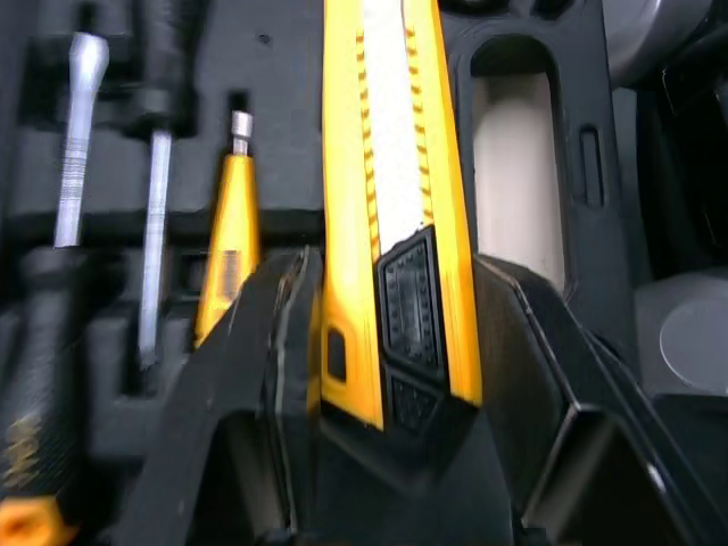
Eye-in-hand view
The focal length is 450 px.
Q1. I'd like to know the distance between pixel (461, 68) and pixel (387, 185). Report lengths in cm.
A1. 5.9 cm.

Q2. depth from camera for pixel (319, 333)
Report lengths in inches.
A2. 3.1 in.

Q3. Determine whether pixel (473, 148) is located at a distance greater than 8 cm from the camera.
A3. Yes.

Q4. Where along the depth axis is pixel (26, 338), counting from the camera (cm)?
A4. 12.6 cm.

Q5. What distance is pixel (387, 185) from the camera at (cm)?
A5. 10.0 cm.

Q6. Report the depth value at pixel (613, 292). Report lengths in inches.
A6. 4.8 in.

